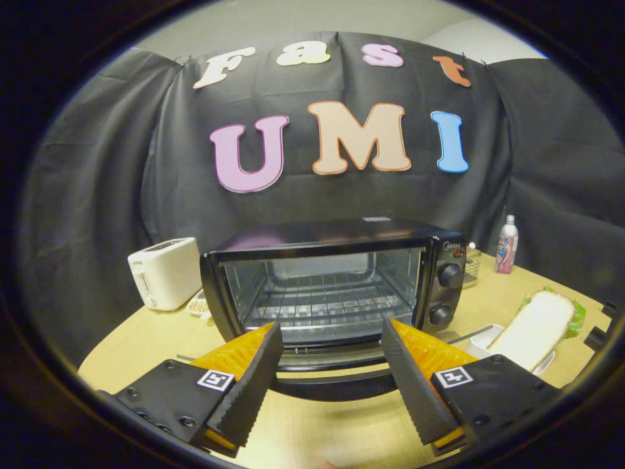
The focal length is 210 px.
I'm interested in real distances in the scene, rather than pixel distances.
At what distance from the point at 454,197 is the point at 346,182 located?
1.467ft

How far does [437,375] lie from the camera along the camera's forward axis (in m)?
0.056

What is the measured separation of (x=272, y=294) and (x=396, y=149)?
26.71 inches

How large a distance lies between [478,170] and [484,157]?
0.295 ft

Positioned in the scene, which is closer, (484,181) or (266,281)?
(266,281)

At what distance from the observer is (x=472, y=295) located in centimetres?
38.3

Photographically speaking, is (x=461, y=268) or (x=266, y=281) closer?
(x=461, y=268)

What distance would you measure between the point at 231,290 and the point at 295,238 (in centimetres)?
11.2

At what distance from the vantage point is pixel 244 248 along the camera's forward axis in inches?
9.16

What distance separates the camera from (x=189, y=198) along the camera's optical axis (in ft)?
2.352

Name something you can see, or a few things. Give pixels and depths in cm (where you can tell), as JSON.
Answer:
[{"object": "wooden table", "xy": [332, 429]}, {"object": "knob panel", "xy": [448, 281], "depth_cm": 22.9}, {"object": "white plate", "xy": [489, 335], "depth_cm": 19.1}, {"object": "white pop-up toaster", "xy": [165, 272], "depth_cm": 41.4}, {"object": "small bottle", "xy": [507, 246], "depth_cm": 42.4}, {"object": "wire rack", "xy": [323, 303]}]

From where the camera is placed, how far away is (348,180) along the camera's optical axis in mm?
711

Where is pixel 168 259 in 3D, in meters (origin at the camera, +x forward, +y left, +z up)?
(0.429, 0.353, -0.064)

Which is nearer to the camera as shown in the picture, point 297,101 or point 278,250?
point 278,250

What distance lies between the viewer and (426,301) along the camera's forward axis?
24.8cm

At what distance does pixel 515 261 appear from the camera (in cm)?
69.0

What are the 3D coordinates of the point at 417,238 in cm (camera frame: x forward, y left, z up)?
(23.5, -12.6, -0.4)

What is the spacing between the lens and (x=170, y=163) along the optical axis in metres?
0.681
